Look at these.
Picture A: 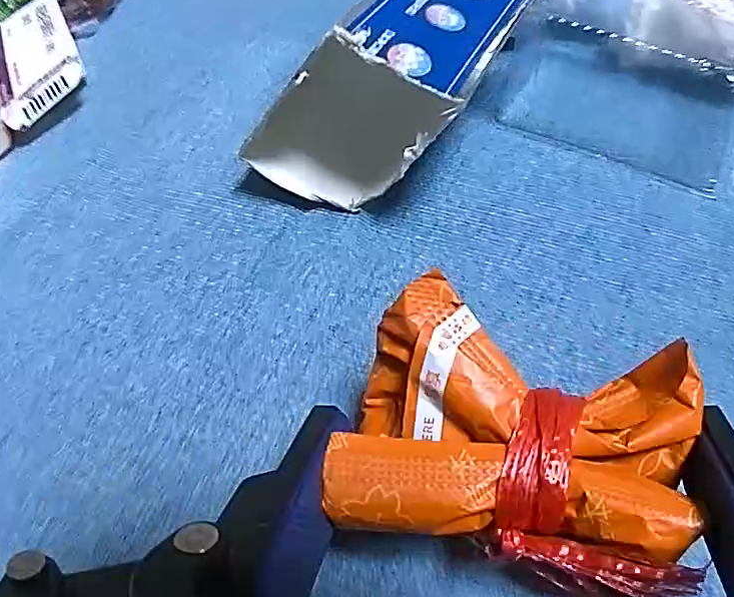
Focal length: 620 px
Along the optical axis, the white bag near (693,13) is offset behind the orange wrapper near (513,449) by 7.2cm.
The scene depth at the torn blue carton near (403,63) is 13.6cm.
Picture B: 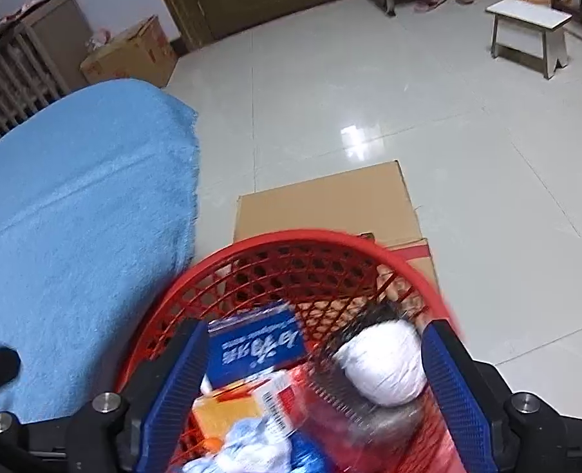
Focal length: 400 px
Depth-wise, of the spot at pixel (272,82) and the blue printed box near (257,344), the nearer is the blue printed box near (257,344).
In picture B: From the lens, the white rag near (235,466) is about 22.0cm away.
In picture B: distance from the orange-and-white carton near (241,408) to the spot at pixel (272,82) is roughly 163.6cm
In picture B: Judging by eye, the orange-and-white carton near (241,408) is 26.3cm from the camera.
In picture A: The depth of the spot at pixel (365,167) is 16.3cm.
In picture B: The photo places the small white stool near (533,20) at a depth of 102.1cm.
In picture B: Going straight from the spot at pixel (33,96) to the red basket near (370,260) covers 227.8cm.
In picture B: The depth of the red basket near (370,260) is 26.9cm.
